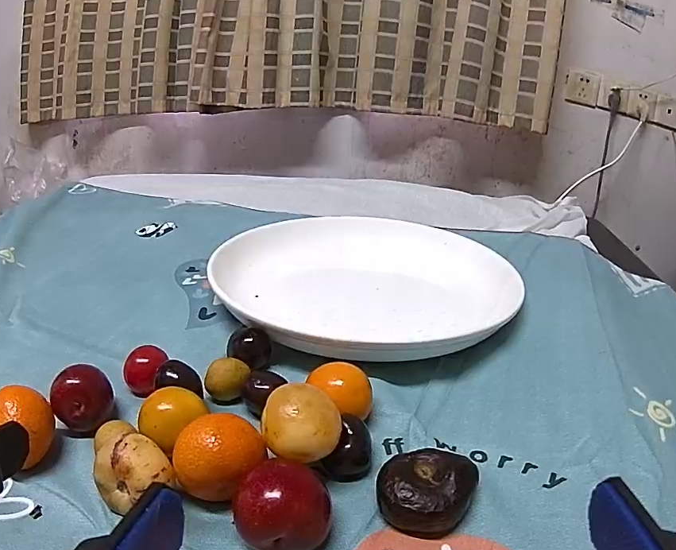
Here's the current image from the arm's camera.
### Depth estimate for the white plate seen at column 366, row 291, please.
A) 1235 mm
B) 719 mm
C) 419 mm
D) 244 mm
C

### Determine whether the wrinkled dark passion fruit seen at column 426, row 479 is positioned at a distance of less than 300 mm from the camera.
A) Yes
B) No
A

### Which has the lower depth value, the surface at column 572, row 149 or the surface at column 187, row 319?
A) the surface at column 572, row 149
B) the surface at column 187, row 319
B

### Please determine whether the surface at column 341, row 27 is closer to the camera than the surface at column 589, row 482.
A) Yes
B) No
B

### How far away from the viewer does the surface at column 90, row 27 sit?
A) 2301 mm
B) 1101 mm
B

